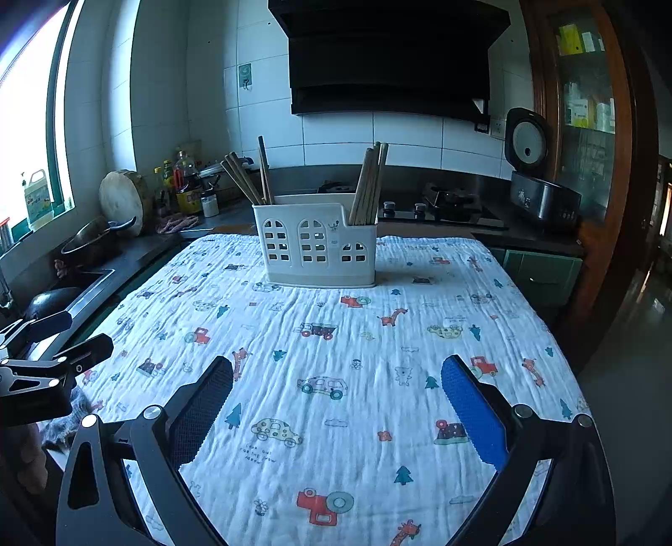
### The round wooden board is how far from the camera? Tell me briefly.
Roughly 694 millimetres from the viewpoint.

### Any idea how wide the white plastic utensil caddy is? Tell me briefly.
Just about 186 millimetres.

### Along the viewing direction, how far away is the white plastic utensil caddy? Tell me briefly.
Looks like 396 millimetres.

